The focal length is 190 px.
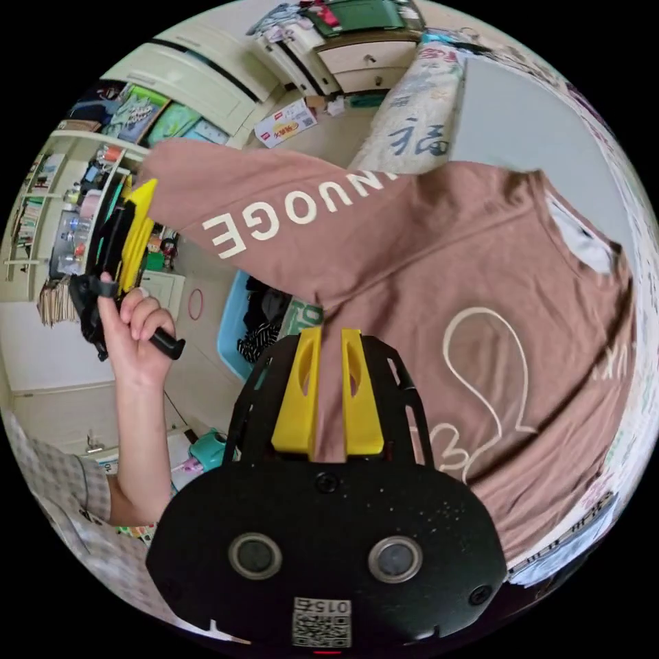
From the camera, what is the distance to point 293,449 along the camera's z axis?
60 millimetres

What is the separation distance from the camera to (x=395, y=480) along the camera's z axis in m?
0.045

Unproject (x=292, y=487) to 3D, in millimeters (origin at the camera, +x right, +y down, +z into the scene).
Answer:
(-11, 42, 44)

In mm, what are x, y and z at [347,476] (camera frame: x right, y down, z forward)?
(5, 40, 46)

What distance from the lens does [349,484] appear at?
44mm

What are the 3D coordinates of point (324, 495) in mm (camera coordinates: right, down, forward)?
(-2, 43, 42)

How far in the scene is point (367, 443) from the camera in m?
0.060

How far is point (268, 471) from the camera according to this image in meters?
0.047

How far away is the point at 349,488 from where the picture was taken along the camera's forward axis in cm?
4.4

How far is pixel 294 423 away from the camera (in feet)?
0.220

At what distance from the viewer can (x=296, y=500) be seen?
0.041m

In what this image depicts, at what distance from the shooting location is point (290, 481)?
0.045m
